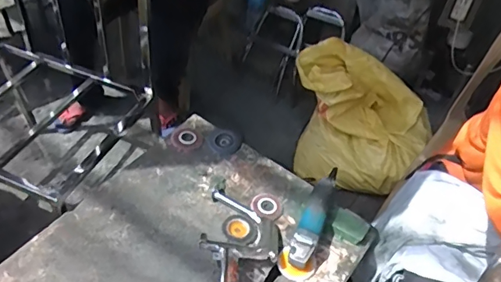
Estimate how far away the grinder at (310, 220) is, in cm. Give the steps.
Edges: (333, 168), (306, 279)
Physical span ≈ 30.1 cm
Apparent span = √((333 - 306)² + (279 - 168)²) = 114 px
Focal length ≈ 470 px
Depth = focal length · physical span / apparent span = 470 · 30.1 / 114 = 124.1 cm
